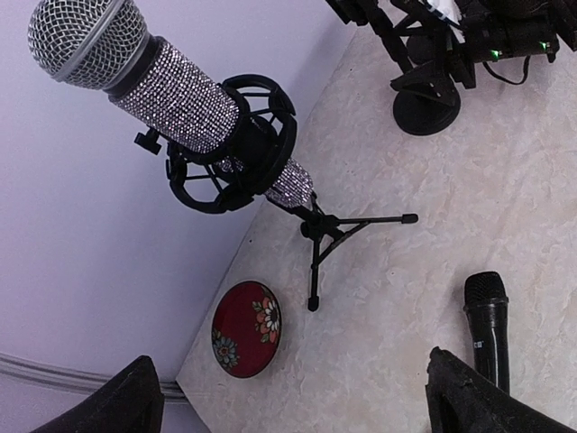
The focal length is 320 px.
<question>If this image were rotated 180 degrees, which side of the microphone located at (485,298) would the gripper be on, right or left?
[a] right
[b] left</question>
<answer>[a]</answer>
<question>If a wiper moved leftward across the whole photo, which would it pass later, the microphone located at (485,298) or the red flowered disc located at (247,328)?
[a] the microphone
[b] the red flowered disc</question>
<answer>[b]</answer>
<question>Would the microphone located at (485,298) need a longer hook than the red flowered disc located at (247,328) to pull it in to the camera?
[a] yes
[b] no</question>
<answer>[b]</answer>
